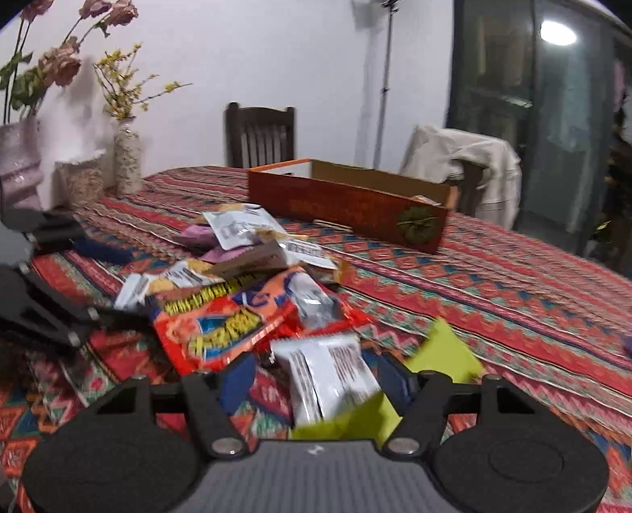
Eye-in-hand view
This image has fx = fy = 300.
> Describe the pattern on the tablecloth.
Stripes with geometric motifs
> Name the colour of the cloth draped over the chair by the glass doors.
The draped cloth is white.
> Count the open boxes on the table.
There is one open box on the table.
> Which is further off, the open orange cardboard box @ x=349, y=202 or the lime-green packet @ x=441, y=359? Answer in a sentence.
The open orange cardboard box sits farther back.
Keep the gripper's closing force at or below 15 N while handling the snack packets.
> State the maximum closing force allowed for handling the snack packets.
15 N
